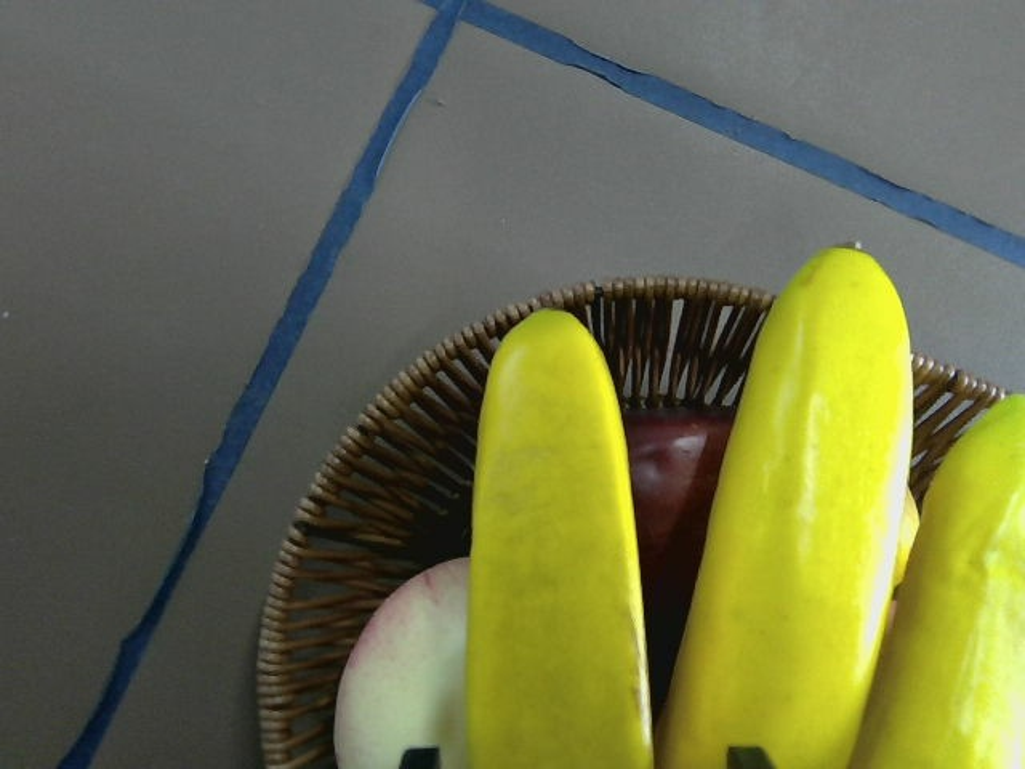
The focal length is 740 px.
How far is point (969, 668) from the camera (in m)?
0.152
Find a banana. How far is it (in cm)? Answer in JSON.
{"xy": [556, 657], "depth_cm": 15.3}
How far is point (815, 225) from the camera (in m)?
0.268
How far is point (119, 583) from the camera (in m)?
0.258
